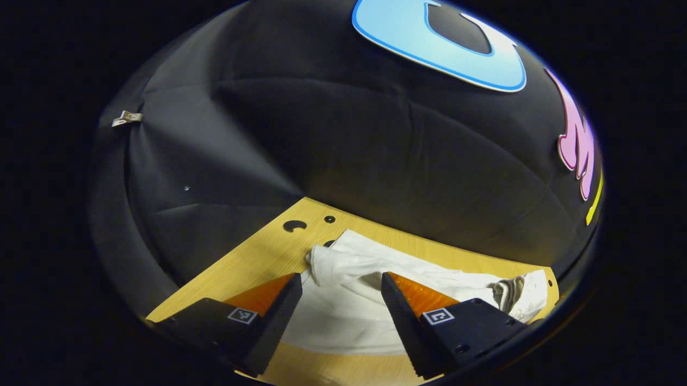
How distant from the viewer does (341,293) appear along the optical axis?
0.194 metres

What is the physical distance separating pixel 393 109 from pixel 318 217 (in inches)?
10.46

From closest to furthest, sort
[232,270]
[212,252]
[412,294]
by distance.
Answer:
[412,294] → [232,270] → [212,252]

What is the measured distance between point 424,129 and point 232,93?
0.364 m

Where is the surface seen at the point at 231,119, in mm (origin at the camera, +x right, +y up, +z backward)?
(-235, 177, -280)

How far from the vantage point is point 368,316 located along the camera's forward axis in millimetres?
160

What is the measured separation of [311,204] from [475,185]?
33.9 cm

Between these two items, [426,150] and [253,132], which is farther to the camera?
[253,132]

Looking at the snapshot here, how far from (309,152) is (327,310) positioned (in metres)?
0.283

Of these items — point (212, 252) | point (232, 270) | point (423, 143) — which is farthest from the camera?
point (212, 252)

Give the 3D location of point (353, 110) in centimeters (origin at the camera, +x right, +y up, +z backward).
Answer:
(1.4, 13.7, -22.8)

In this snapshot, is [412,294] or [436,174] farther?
[436,174]

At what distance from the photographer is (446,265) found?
0.273 meters

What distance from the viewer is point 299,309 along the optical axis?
16.0 cm

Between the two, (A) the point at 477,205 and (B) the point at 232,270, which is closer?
(B) the point at 232,270

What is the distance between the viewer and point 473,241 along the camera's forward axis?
0.990 ft

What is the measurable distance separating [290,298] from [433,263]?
27.3 cm

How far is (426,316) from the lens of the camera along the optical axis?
0.195 ft

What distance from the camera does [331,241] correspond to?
292 mm

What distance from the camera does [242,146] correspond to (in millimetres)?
314

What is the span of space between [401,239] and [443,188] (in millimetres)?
150

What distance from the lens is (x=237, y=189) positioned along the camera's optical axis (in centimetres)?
35.0

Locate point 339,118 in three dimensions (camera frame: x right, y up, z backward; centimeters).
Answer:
(-0.6, 12.9, -24.2)
